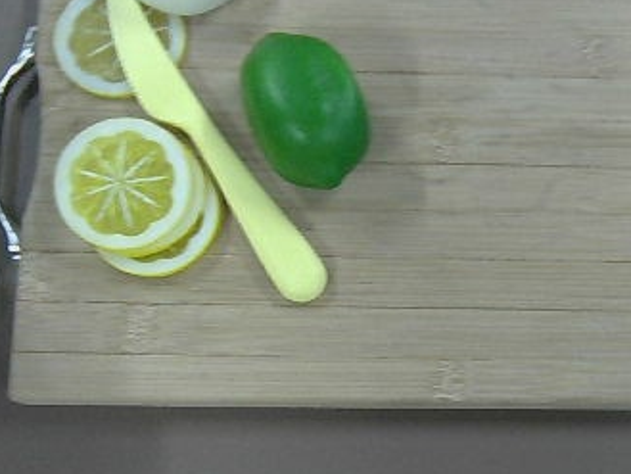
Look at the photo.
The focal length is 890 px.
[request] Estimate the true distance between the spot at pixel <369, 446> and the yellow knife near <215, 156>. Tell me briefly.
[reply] Around 14.5 centimeters.
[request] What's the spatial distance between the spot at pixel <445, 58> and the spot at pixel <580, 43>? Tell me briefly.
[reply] ~6.5 centimeters
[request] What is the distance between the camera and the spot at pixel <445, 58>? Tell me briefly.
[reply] Roughly 42.6 centimeters from the viewpoint.
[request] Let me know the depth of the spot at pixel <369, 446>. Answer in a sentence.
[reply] Its depth is about 38.4 centimeters.
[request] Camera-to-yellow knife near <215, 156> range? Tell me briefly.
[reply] Maybe 40.4 centimeters.
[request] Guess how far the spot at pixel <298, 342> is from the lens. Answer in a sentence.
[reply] I'd estimate 38.5 centimeters.
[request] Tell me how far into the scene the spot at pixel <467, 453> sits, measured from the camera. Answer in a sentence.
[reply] I'd estimate 38.1 centimeters.
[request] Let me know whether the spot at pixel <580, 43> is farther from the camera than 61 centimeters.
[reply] no
